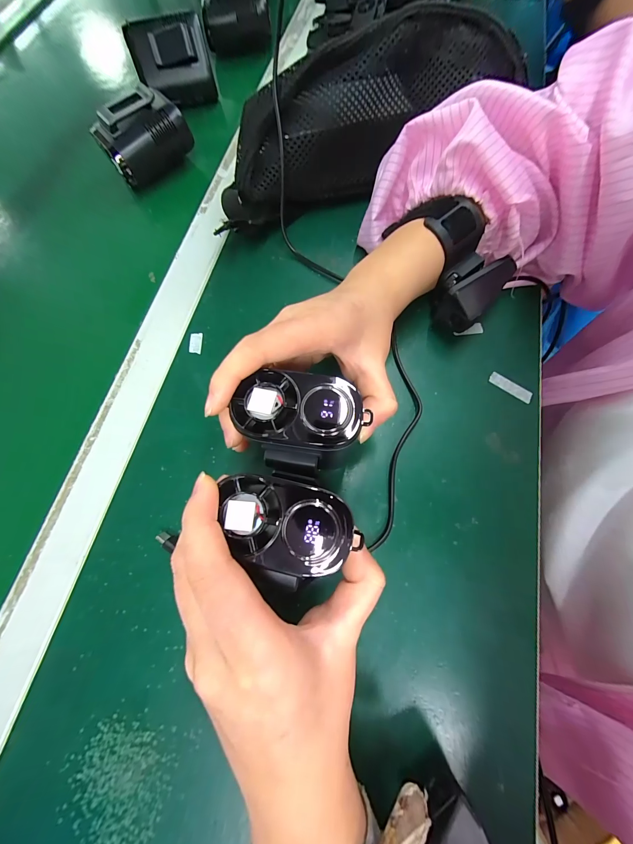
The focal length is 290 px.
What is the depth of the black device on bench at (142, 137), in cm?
29.5
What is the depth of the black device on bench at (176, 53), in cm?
33.3
